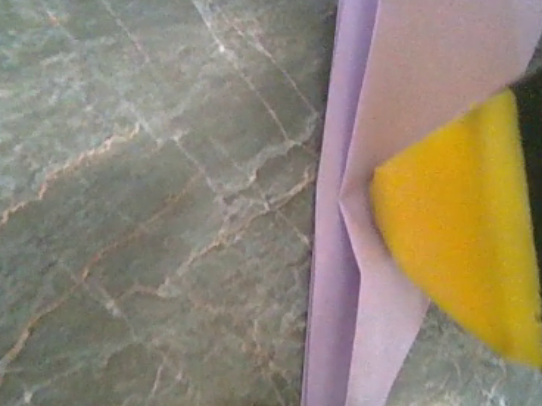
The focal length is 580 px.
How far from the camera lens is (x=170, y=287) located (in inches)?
3.51

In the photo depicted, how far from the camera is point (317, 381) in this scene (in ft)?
0.310

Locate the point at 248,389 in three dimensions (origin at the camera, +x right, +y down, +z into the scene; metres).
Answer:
(-0.004, 0.030, 0.092)

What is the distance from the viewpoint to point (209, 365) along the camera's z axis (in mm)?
90

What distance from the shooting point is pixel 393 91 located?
101mm

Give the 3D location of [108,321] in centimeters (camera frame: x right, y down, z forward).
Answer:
(-2.4, 1.7, 8.6)

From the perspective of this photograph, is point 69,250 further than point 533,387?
No

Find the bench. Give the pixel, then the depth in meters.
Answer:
[83, 178], 0.086 meters

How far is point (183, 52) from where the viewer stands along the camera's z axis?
3.61 inches

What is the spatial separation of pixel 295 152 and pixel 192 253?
0.078 feet

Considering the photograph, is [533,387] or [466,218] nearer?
[466,218]

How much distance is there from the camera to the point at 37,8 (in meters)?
0.086

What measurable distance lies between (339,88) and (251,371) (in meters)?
0.049

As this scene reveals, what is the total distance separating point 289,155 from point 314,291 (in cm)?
2.3

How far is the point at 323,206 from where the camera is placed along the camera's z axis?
9.7cm

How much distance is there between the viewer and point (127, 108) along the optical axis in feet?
0.291
